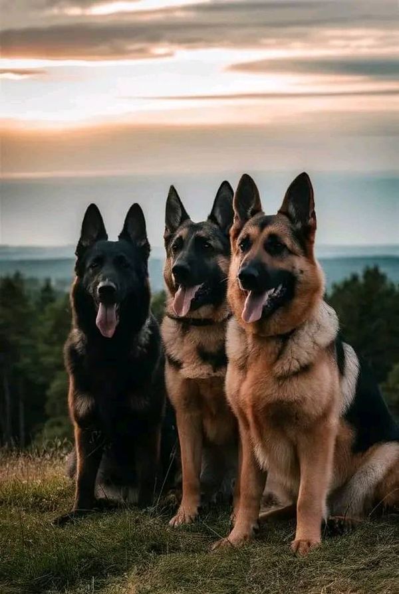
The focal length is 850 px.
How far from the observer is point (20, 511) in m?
6.75

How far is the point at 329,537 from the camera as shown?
19.2ft

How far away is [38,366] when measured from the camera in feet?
107

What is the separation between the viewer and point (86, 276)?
6742 millimetres

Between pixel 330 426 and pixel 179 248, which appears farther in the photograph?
pixel 179 248

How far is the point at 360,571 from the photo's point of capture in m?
5.14

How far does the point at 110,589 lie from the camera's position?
5105 mm

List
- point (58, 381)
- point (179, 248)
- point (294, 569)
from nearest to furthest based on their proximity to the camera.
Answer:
point (294, 569)
point (179, 248)
point (58, 381)

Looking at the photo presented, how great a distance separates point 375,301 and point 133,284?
25.0 metres

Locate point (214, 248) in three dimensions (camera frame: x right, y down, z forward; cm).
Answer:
(12, -38, 670)

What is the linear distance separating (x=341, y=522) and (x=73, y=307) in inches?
105

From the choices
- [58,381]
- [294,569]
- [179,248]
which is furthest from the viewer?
[58,381]

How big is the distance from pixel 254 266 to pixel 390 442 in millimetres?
1775

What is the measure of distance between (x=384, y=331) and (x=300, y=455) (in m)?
23.8

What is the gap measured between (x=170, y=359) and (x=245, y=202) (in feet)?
4.62

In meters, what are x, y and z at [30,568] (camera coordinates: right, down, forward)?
(-1.09, 1.75, 5.47)

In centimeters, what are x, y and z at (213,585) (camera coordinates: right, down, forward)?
(9, 172, 509)

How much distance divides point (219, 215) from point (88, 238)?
1.10 metres

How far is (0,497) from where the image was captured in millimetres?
7285

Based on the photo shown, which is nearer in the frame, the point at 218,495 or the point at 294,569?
the point at 294,569

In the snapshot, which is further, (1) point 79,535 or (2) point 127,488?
(2) point 127,488

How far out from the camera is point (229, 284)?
19.7ft

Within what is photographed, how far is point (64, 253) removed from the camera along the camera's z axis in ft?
45.1
